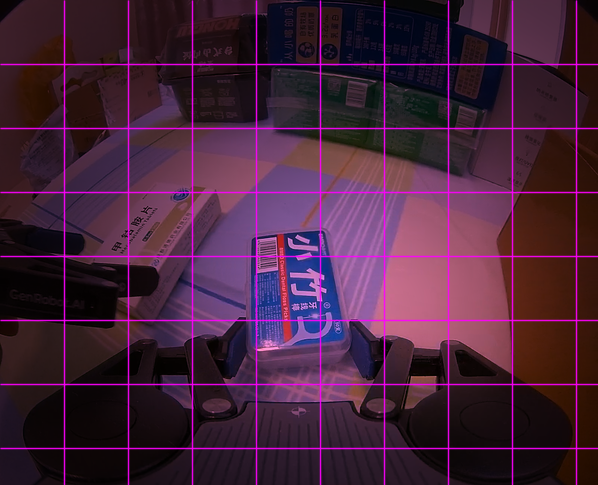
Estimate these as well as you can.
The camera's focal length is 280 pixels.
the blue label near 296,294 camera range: 14 cm.
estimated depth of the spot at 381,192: 27 cm.
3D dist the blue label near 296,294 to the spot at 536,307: 16 cm.
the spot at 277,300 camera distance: 13 cm.
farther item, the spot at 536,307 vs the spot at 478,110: The spot at 478,110.
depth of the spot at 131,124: 43 cm.
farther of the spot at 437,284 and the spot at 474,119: The spot at 474,119.
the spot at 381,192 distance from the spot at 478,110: 16 cm.
